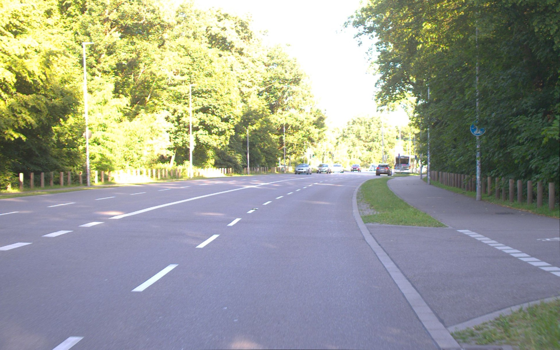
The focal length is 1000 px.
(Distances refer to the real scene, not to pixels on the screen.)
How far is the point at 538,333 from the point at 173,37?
68821 mm

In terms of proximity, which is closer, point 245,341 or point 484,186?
point 245,341

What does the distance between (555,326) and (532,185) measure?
87.5 ft

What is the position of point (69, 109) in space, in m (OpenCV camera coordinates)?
(-9.71, -2.86, 46.47)

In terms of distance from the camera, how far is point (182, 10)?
75823 mm

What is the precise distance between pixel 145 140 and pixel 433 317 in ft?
228

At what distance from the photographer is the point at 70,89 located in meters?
46.3

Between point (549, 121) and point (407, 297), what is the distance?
1940 cm

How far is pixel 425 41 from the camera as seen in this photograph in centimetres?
5120

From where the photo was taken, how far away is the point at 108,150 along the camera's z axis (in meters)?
67.6

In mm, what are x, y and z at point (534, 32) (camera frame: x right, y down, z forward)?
(8287, -4467, 32332)

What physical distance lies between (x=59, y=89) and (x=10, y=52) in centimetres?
451

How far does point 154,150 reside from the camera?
77974 millimetres

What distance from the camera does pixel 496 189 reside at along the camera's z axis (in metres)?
40.2

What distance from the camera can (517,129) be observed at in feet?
108

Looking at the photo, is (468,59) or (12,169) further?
(12,169)

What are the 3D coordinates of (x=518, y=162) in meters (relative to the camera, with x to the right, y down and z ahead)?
(8.68, -0.31, 36.10)

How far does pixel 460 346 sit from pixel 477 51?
29590 millimetres

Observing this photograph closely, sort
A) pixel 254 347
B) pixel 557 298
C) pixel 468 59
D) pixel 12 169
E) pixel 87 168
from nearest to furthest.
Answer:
pixel 254 347, pixel 557 298, pixel 468 59, pixel 12 169, pixel 87 168

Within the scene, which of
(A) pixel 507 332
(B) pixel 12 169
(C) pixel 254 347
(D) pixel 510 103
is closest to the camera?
(C) pixel 254 347

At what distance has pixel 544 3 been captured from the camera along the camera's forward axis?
28.7 m

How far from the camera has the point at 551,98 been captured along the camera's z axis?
3097 cm

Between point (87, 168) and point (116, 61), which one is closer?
point (87, 168)
